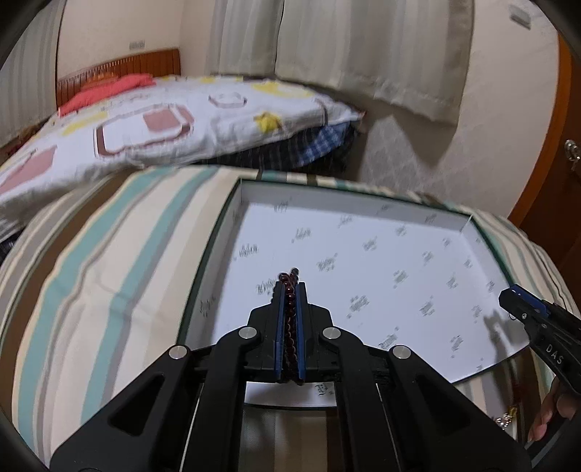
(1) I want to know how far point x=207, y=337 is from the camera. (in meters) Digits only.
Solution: 0.14
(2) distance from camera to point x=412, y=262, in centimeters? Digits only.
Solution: 22
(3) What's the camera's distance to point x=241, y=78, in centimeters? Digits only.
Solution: 103
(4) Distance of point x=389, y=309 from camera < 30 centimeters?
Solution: Yes
